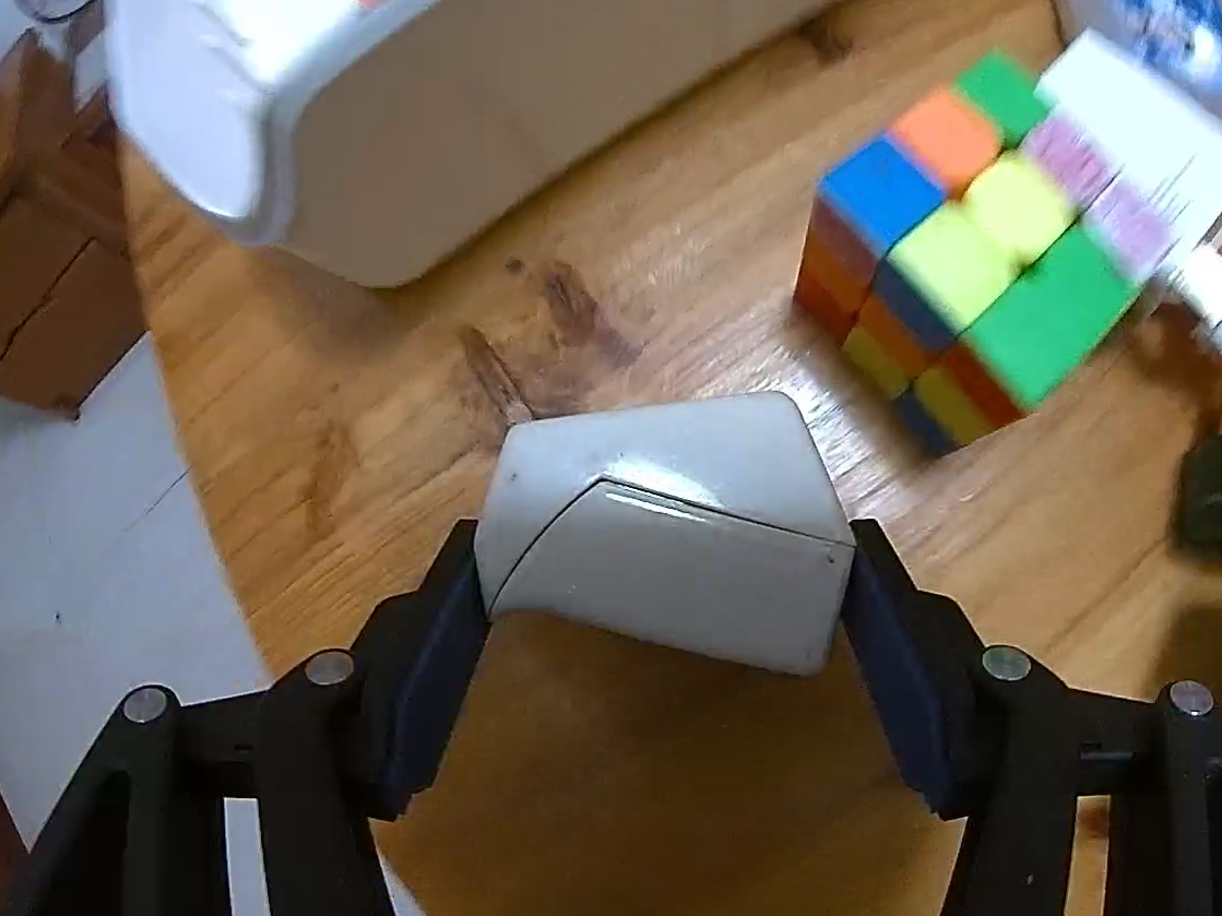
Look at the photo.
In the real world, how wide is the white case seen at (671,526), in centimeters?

3.9 centimeters

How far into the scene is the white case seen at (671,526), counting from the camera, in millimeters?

98 millimeters

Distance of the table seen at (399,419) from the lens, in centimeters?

16.4 centimeters

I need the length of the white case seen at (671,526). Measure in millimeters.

57 millimeters

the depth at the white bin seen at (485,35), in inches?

4.5 inches

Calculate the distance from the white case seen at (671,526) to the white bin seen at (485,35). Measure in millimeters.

95 millimeters

